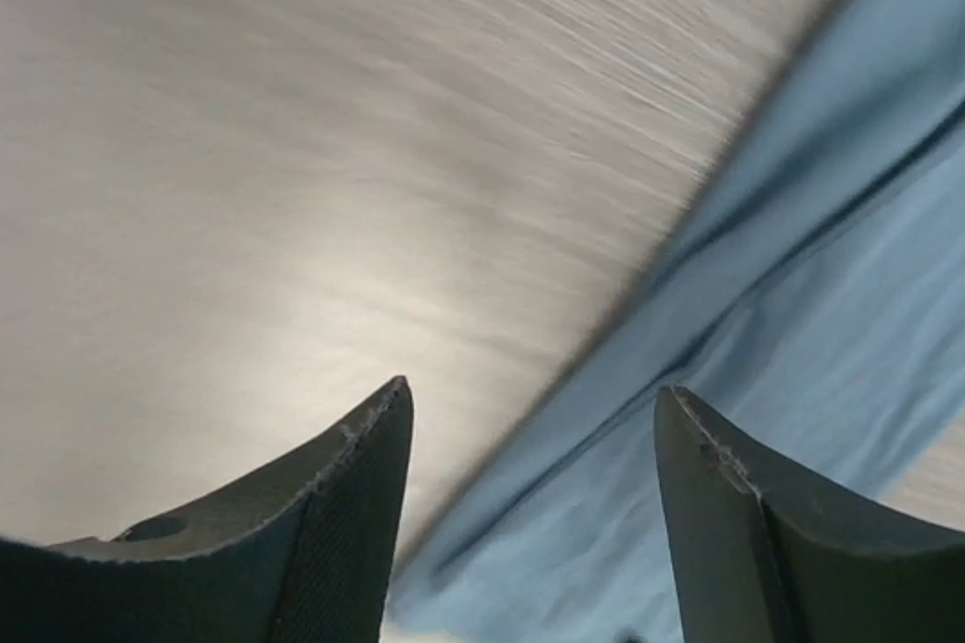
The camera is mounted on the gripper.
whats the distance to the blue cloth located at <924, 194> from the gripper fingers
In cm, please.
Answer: 23.8
